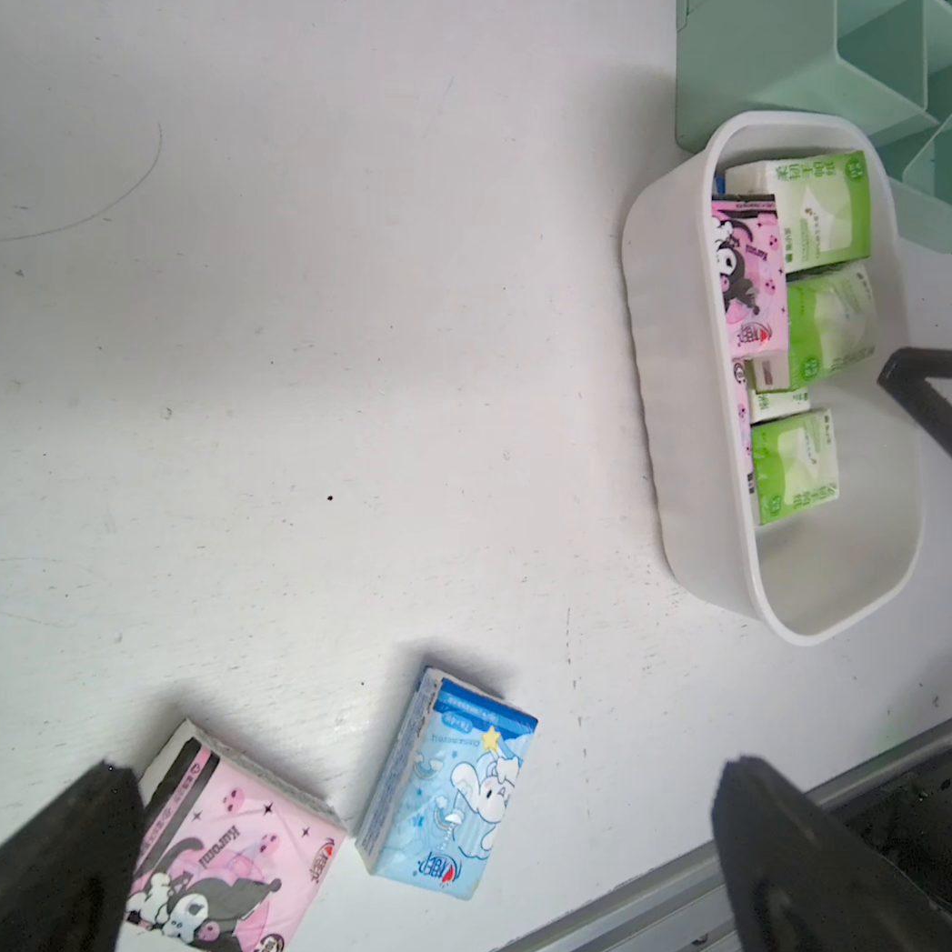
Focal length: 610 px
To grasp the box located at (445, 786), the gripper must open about 6 centimeters.
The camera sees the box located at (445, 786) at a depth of 25 centimeters.
